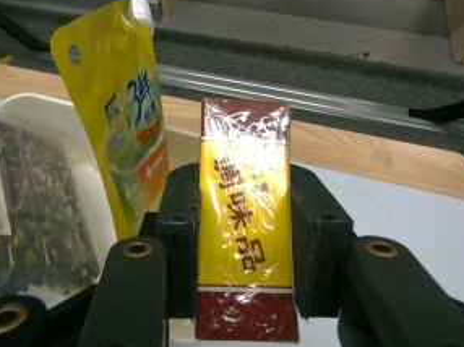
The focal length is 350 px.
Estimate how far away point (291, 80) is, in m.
1.263
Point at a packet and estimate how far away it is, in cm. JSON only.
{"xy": [247, 310], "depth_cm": 8.6}
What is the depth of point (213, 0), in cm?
150.2
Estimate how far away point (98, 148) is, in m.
0.142
